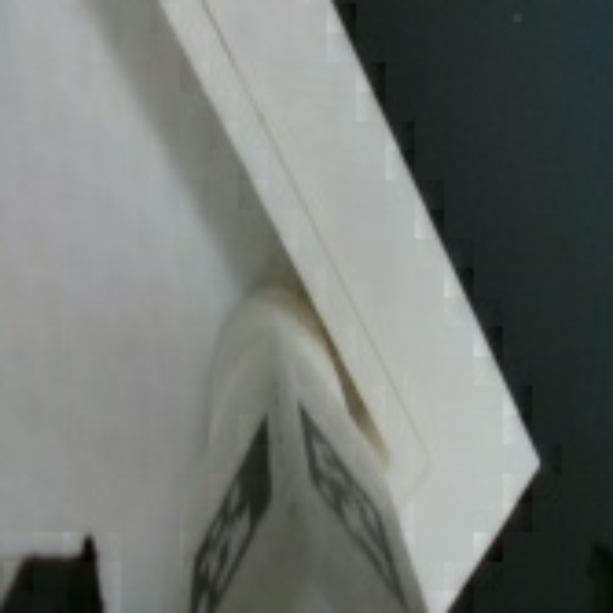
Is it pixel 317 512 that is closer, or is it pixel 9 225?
pixel 317 512

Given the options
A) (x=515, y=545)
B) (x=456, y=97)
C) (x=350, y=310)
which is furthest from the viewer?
(x=515, y=545)

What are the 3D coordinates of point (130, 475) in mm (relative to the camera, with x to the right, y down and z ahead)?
(-49, 27, 163)

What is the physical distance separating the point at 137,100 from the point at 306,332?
0.055 metres

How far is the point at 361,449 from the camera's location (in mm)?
125

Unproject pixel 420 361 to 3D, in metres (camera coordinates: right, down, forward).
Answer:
(0.027, 0.007, 0.138)

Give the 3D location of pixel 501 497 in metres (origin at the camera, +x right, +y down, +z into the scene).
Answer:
(0.049, 0.027, 0.146)

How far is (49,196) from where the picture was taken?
0.489 feet

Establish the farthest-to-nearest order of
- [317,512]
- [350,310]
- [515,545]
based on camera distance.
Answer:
[515,545]
[350,310]
[317,512]

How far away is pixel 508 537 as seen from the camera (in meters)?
0.181

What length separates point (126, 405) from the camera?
6.28 inches

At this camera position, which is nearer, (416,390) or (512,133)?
(416,390)

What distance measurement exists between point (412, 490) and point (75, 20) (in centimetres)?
10.6

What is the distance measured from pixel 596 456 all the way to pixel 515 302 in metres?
0.040

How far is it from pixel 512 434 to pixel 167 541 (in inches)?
3.76

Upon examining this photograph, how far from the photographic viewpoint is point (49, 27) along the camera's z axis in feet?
0.469

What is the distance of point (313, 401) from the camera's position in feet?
0.373

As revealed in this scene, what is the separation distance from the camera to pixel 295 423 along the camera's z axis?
9.6cm

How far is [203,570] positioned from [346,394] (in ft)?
0.183

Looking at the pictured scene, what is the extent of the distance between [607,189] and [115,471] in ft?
0.484

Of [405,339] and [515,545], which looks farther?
[515,545]

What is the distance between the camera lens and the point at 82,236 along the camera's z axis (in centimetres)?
15.1

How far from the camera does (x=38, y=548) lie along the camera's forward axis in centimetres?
16.2
